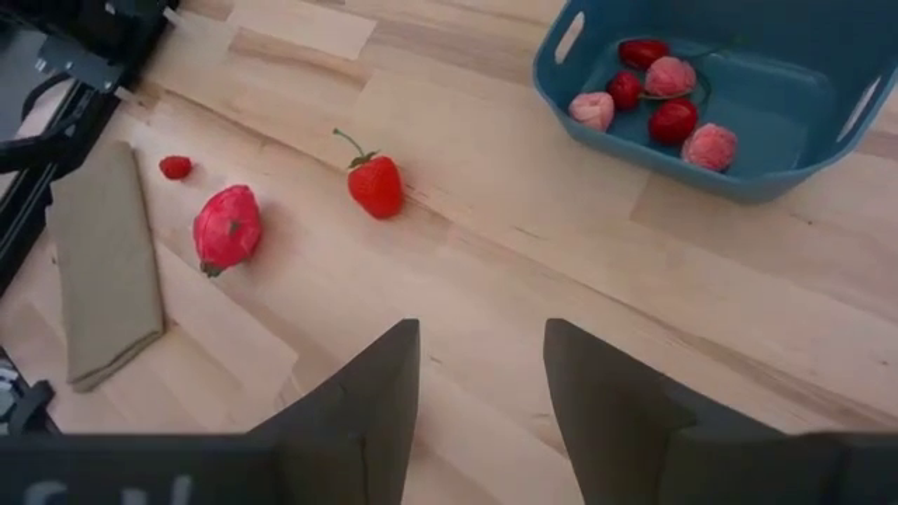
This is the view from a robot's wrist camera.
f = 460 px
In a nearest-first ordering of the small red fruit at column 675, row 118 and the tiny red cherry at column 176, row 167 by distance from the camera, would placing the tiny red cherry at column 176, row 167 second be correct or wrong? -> Correct.
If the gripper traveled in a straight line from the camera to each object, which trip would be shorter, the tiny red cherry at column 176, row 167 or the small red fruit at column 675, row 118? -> The small red fruit.
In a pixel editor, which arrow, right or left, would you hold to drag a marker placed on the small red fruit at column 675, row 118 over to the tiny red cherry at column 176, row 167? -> Left.
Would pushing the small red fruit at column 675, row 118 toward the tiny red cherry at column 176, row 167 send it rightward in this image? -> No.
